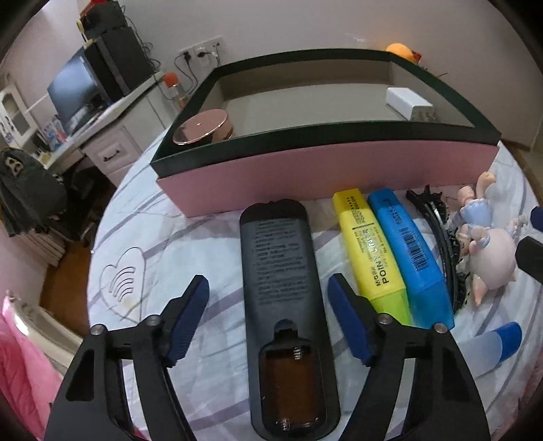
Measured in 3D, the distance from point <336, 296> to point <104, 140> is 38.0 inches.
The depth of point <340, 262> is 4.6 inches.
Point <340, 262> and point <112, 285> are 7.0 inches apart.
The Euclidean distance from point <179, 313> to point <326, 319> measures 2.9 inches.
